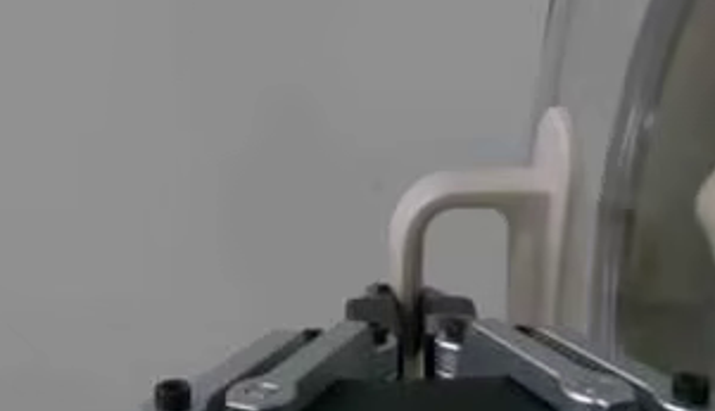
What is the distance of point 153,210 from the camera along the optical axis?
59.2cm

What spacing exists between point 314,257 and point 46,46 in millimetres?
251

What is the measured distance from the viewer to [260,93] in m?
0.564

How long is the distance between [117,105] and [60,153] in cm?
5.8

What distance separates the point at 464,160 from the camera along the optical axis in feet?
1.875

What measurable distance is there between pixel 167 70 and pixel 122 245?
139 millimetres

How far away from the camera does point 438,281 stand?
598mm

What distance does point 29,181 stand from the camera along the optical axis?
1.933ft

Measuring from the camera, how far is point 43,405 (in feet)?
2.090

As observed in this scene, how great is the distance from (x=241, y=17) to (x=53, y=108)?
0.513 feet

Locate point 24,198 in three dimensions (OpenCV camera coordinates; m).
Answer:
(-0.251, -0.006, 0.593)

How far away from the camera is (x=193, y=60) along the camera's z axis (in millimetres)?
560

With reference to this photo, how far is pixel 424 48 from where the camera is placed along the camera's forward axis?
0.550m

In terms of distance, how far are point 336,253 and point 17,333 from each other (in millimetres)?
258

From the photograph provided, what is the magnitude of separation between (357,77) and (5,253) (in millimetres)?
302

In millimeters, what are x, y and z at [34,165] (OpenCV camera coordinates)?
(-242, -31, 586)

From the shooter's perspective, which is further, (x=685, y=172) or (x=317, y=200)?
(x=317, y=200)

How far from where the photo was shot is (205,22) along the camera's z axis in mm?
553

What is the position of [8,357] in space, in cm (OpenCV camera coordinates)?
(-27.4, 11.7, 62.7)
